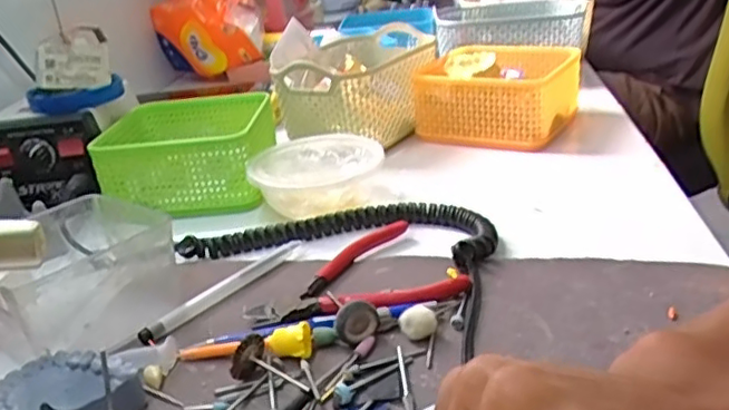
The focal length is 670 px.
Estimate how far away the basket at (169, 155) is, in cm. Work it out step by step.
Opposite edges: (87, 152), (276, 134)
Physical size ≈ 16.6 cm
Apparent size = √((276 - 87)² + (152 - 134)²) = 190 px
Distance from the camera = focal length × physical size / apparent size = 670 × 16.6 / 190 = 58.5 cm
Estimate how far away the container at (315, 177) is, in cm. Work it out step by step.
Opposite edges: (250, 182), (384, 151)
Physical size ≈ 11.0 cm
Apparent size = √((384 - 250)² + (182 - 151)²) = 138 px
Distance from the camera = focal length × physical size / apparent size = 670 × 11.0 / 138 = 53.4 cm
